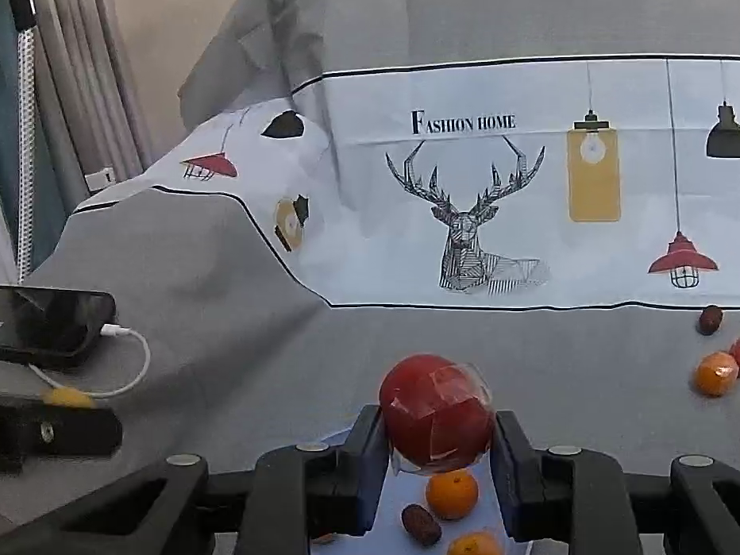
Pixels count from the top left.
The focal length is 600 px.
what depth is the red wrapped fruit @ x=437, y=412 at
Tell me briefly. -> It's 5.3 in away.
what depth is the dark date @ x=421, y=525 at
Tell me briefly. -> It's 15.4 in away.
How far should the jaws open to grab the red wrapped fruit @ x=437, y=412? Tell me briefly. -> 1.0 in or so.
